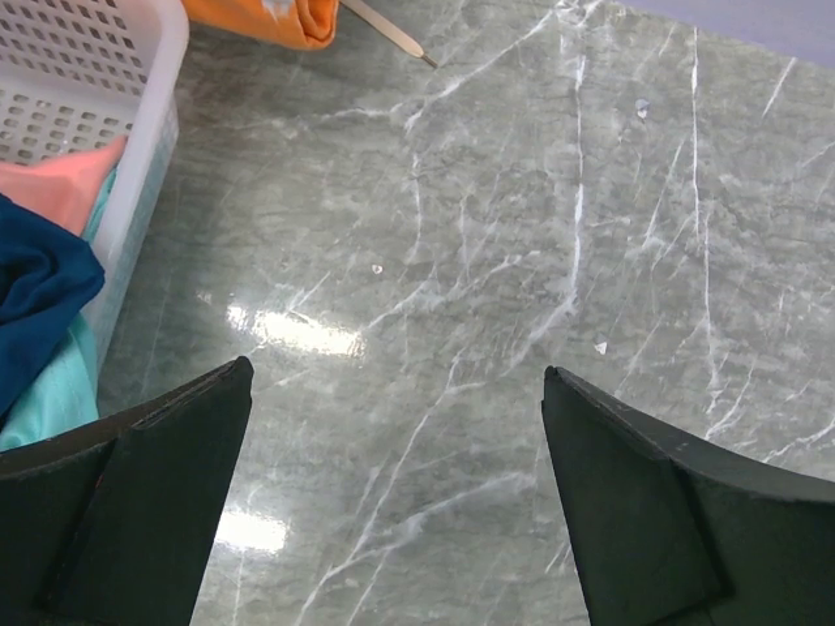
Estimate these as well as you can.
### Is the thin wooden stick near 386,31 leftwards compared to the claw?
Yep.

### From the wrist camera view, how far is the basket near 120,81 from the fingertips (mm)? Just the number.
319

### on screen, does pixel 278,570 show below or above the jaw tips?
Below.

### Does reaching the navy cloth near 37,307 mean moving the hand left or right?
left

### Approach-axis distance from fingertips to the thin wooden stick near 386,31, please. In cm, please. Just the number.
33.9

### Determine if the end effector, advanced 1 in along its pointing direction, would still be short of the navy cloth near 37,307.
Yep.

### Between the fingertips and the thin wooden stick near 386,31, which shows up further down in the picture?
The fingertips.

